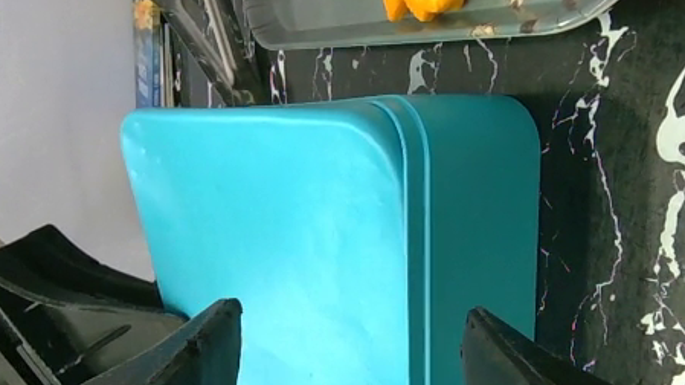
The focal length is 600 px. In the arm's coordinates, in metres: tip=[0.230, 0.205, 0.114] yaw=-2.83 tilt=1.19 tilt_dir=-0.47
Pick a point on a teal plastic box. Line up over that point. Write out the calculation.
Teal plastic box: at (357, 222)
Going straight down, the gripper lands at: (614, 269)
Offset right in the image: about -0.054 m
Offset up in the image: about 0.014 m
Image right, in the arm's axes = (cos(yaw), sin(yaw)) = (cos(-2.83), sin(-2.83)) = (-0.952, -0.307)
Image up, in the arm's axes = (-sin(yaw), cos(yaw)) = (0.307, -0.952)
Move = offset right * image right + offset up * image up = -0.054 * (-0.952, -0.307) + 0.014 * (0.307, -0.952) = (0.056, 0.003) m
New position = tip + move = (0.230, 0.205) + (0.056, 0.003) = (0.286, 0.208) m
Distance to move = sqrt(0.056^2 + 0.003^2) = 0.056 m
Lined up before moving (within 0.02 m)? 0.056 >= 0.02, so no
